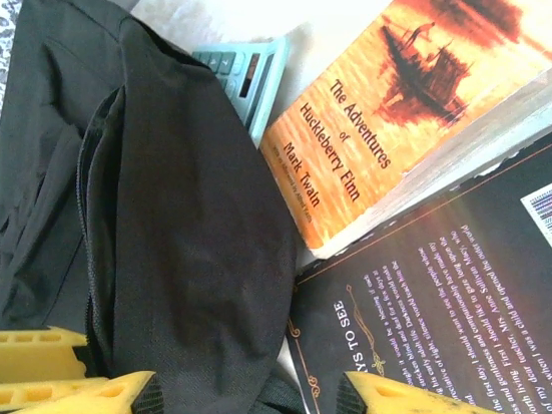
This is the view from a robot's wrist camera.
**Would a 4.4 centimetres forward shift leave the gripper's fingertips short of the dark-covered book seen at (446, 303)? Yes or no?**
yes

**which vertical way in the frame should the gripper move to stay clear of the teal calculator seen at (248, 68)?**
down

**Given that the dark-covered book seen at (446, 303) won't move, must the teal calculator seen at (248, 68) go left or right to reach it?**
right

